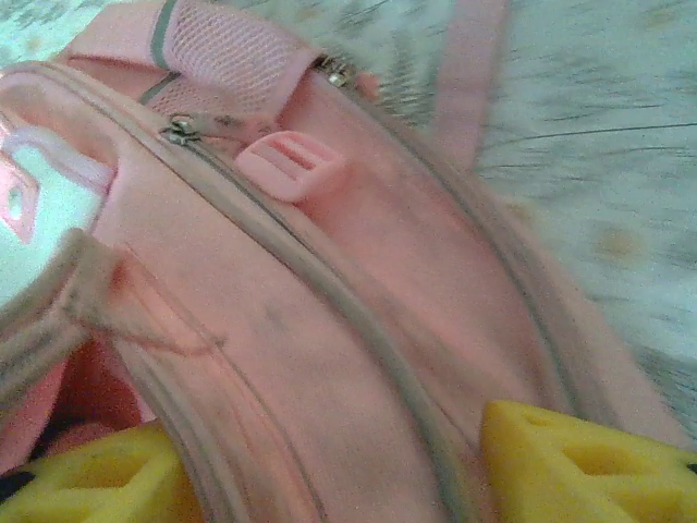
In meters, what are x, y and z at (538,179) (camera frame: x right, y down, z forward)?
(0.083, -0.036, 0.188)

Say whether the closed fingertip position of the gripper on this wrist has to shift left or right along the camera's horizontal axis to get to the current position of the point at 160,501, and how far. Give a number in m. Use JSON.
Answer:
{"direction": "left", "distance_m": 0.030}

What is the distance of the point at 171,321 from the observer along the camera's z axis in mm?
78

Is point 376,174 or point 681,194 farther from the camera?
point 681,194

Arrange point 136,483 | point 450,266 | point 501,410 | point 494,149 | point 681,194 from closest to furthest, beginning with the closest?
point 136,483, point 501,410, point 450,266, point 681,194, point 494,149

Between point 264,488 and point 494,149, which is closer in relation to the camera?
point 264,488

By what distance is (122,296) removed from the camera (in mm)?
78

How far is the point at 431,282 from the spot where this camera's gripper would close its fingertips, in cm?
5.0

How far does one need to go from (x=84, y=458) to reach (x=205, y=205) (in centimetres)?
5.4

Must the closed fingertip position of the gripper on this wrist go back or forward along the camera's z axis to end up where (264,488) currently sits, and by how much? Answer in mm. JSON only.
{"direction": "back", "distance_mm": 26}

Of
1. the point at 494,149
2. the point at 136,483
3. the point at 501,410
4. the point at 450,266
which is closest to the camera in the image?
the point at 136,483

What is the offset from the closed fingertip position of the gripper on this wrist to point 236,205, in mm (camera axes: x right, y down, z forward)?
(-28, -48, 5)

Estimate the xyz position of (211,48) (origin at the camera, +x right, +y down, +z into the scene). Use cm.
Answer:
(-4.8, -7.3, 14.4)

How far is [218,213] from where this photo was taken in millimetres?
96

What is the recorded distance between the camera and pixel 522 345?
0.122 metres

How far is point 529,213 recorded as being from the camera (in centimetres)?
18.7

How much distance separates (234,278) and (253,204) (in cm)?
2.2

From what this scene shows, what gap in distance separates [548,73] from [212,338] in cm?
19.0

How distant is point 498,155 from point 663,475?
0.158 meters

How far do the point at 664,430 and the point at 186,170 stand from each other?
0.566ft

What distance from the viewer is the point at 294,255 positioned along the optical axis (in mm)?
95

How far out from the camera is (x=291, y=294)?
8.9cm

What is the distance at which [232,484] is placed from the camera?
0.065 m

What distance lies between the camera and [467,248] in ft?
0.444

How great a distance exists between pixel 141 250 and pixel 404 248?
0.245ft

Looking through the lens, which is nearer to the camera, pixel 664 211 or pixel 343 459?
pixel 343 459

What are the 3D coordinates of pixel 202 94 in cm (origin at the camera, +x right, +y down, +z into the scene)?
(-5.1, -5.7, 14.5)
